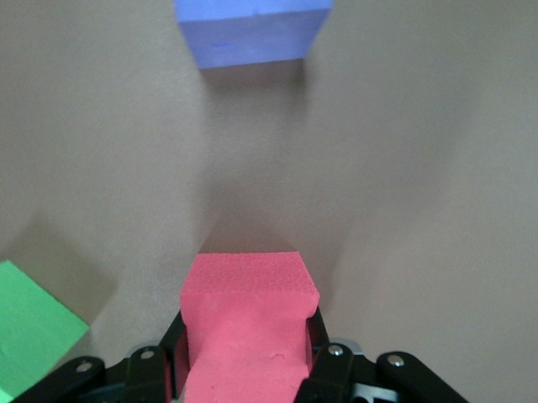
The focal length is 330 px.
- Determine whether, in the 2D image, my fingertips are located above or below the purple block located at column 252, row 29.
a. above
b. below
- b
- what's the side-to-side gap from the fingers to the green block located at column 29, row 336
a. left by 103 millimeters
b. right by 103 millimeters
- a
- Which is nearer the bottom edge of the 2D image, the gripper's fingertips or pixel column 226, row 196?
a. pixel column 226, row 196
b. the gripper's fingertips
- b
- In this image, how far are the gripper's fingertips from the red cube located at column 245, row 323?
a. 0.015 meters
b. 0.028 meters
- b
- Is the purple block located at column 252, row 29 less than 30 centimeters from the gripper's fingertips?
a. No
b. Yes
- b
